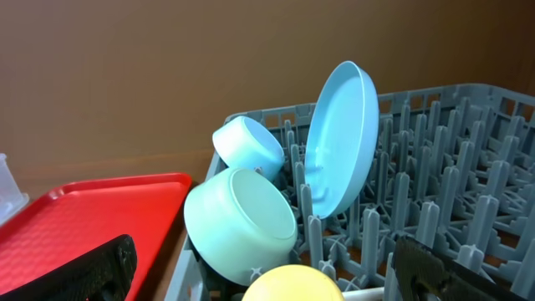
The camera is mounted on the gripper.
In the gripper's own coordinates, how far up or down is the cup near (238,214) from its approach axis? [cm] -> 7.5 down
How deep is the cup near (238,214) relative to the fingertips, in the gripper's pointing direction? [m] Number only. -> 0.115
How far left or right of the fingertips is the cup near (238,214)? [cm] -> 2.3 left
